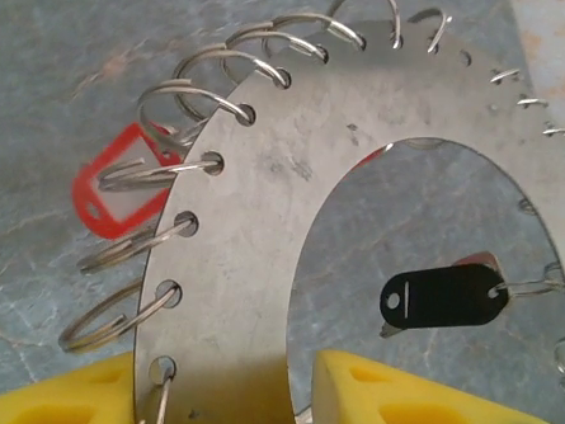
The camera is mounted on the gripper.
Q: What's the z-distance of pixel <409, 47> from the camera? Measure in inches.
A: I'd estimate 4.4 in.
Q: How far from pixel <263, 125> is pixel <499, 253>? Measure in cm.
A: Roughly 47.2 cm in a straight line.
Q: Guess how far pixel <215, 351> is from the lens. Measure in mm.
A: 81 mm, roughly.
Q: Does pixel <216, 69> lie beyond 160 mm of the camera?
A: Yes
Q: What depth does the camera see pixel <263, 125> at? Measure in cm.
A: About 9.1 cm from the camera.
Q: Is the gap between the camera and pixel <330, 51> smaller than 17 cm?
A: Yes
